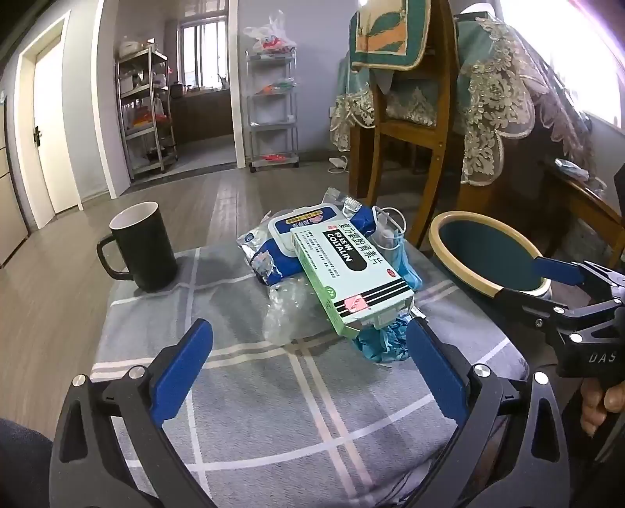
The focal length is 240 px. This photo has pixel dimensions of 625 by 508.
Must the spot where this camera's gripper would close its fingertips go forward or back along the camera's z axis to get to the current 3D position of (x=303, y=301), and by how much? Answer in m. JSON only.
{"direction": "forward", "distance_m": 0.097}

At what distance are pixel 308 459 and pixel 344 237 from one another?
216mm

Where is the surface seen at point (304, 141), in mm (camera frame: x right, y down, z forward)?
(-36, -839, 1621)

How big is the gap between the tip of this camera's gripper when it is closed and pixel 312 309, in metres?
0.099

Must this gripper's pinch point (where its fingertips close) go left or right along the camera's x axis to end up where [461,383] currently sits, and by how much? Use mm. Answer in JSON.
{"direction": "right", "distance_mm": 51}

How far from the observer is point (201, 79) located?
2850 millimetres

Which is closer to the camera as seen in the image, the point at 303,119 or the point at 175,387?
the point at 175,387

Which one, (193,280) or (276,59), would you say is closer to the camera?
(193,280)

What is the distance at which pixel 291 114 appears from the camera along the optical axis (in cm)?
144.1

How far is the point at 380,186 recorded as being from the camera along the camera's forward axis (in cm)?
128.0

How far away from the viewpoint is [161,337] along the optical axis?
239 mm

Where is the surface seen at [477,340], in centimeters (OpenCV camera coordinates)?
(20.2, 10.2, 22.6)

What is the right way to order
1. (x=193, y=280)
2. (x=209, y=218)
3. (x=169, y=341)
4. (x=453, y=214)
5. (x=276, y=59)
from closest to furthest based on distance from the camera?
(x=169, y=341)
(x=193, y=280)
(x=453, y=214)
(x=209, y=218)
(x=276, y=59)

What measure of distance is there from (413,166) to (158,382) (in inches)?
70.57

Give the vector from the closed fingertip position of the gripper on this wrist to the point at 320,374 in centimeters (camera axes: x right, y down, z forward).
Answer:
(1.1, 8.2, 8.6)

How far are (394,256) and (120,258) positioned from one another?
1.034m

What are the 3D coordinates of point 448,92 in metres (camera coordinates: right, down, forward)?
(0.337, -0.399, 0.411)

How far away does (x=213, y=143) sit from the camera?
2.636m

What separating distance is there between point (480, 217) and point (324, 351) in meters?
0.435

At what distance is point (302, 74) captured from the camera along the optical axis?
4.279 feet

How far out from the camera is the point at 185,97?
2514 millimetres

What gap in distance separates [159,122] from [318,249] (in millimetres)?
2347

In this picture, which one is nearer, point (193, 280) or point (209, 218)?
point (193, 280)

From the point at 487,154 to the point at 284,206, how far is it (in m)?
0.852

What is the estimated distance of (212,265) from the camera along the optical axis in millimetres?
355

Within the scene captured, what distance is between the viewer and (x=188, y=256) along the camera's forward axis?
0.370m

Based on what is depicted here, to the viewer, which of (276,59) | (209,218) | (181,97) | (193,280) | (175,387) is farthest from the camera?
(181,97)
